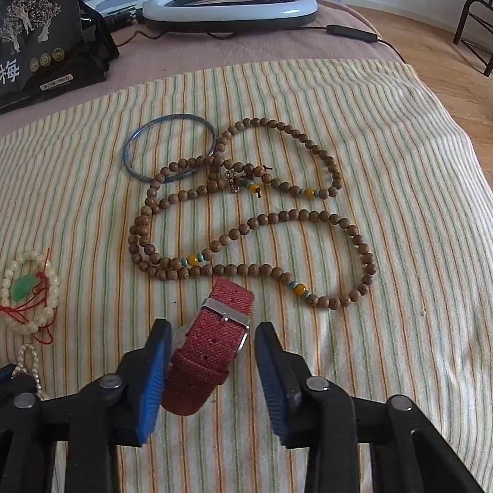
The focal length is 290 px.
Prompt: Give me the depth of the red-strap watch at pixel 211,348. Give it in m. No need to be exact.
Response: about 0.10 meters

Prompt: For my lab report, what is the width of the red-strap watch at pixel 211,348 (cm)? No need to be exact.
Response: about 2 centimeters

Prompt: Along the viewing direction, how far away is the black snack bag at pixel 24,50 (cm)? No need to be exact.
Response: about 22 centimeters

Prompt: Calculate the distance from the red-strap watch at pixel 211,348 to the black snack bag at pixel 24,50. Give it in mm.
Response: about 367 millimeters

